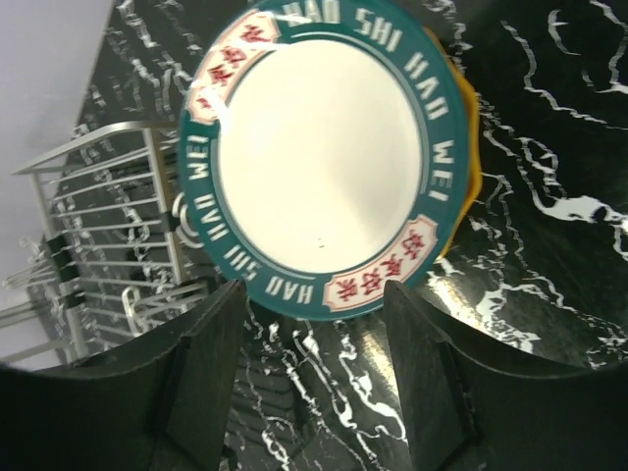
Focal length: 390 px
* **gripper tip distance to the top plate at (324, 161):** 120 mm
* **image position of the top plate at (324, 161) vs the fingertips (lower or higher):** higher
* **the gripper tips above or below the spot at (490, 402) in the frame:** above
